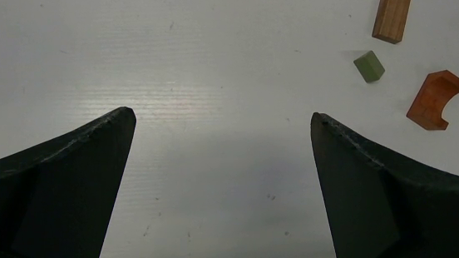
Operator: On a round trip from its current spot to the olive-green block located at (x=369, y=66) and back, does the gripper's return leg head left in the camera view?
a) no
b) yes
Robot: b
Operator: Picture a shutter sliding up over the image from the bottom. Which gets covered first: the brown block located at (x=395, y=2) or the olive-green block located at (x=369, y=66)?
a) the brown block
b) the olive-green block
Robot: b
